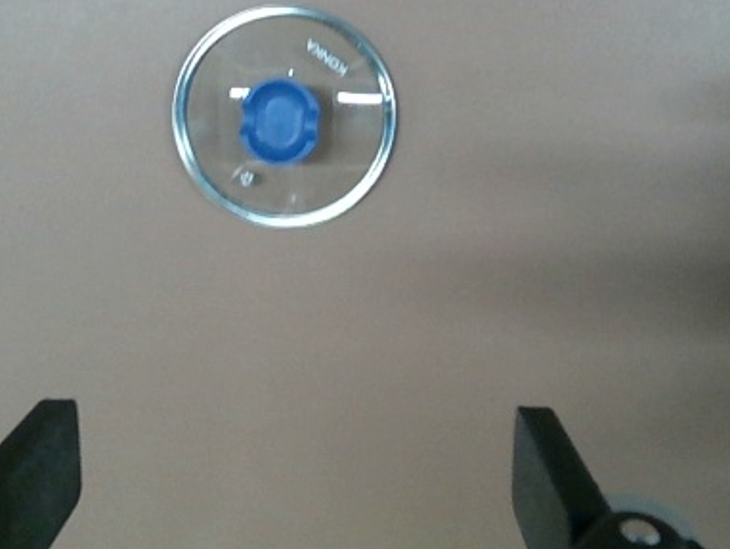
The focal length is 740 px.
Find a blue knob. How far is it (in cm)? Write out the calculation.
Pixel: (281, 108)
Edge pixels: (279, 79), (279, 163)
Size in pixels = 163 - 79 = 84 px
Actual size ≈ 6.0 cm
Depth = focal length · actual size / size in pixels = 740 · 6.0 / 84 = 52.9 cm
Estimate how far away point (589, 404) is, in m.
0.613
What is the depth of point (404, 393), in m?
0.614
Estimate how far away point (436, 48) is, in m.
0.572
